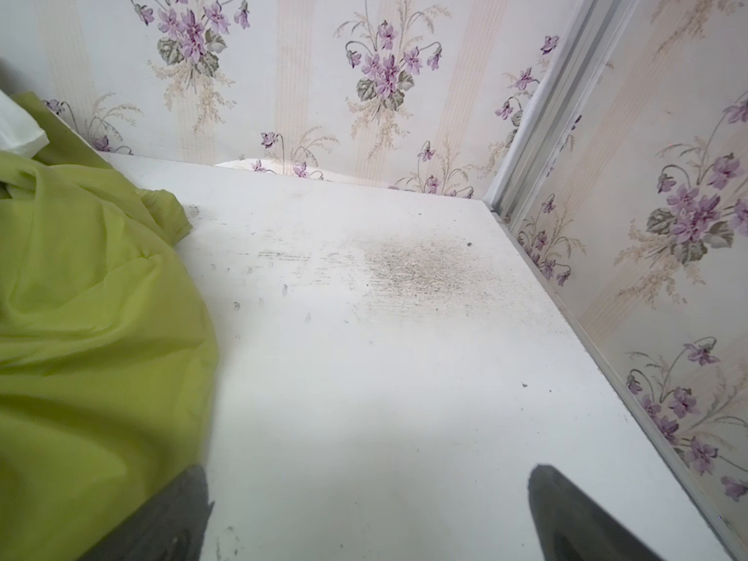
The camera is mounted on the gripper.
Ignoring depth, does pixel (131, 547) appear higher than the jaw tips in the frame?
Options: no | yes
no
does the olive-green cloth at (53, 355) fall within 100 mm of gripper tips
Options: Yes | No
No
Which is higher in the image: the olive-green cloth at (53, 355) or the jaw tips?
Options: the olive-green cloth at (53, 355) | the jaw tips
the olive-green cloth at (53, 355)
